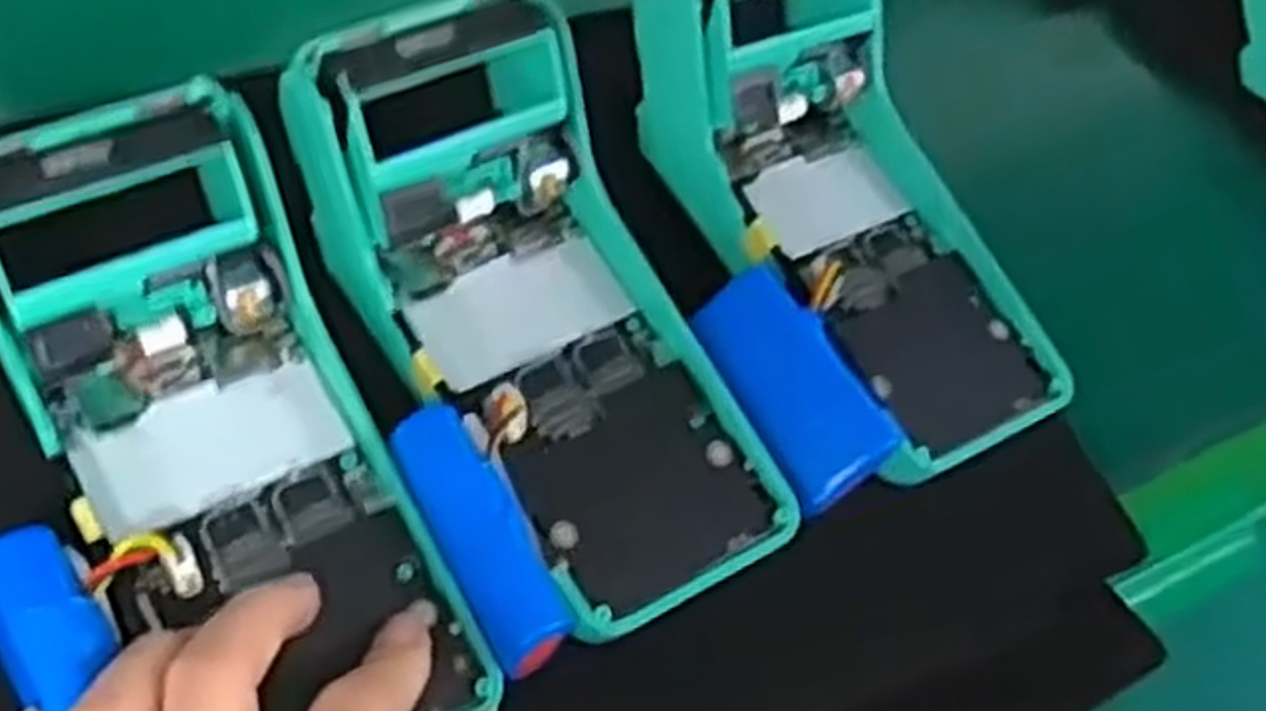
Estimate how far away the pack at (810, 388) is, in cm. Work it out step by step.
Opposite edges: (723, 286), (862, 484)
Real span ≈ 6.9 cm
Apparent span = √((862 − 723)² + (484 − 286)²) = 242 px
Focal length ≈ 1320 px
Depth = focal length × real span ÷ apparent span = 1320 × 6.9 ÷ 242 = 37.6 cm
